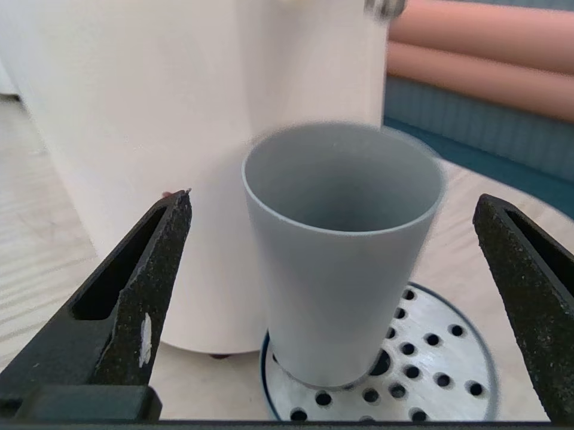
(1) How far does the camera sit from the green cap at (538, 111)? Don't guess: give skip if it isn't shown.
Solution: skip
(2) Locate the cup with one point. Don't guess: give skip if it isn't shown.
Solution: (341, 250)
